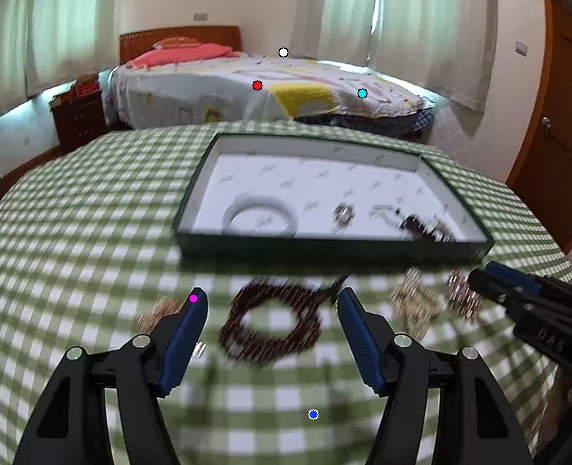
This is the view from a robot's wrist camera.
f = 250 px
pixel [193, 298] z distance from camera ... 0.102 m.
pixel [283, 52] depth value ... 1.929 m.
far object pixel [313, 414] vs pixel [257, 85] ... Pixel [257, 85].
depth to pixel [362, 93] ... 0.829 m.
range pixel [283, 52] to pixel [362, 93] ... 1.652 m.
